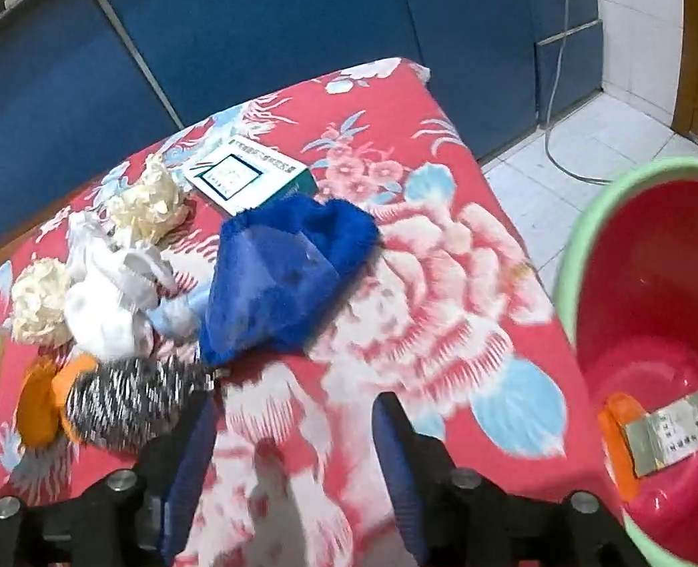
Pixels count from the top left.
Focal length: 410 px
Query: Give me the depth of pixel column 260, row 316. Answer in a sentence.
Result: It's about 0.158 m away.
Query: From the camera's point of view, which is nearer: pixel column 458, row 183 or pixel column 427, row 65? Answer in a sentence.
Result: Pixel column 458, row 183 is nearer the lens.
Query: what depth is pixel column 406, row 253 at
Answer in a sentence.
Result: The camera is 0.190 m from pixel column 406, row 253.
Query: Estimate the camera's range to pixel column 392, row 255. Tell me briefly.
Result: 0.192 m or so.
